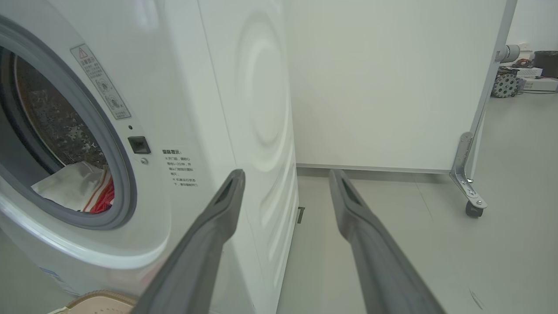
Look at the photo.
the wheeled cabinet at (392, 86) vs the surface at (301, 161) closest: The wheeled cabinet at (392, 86).
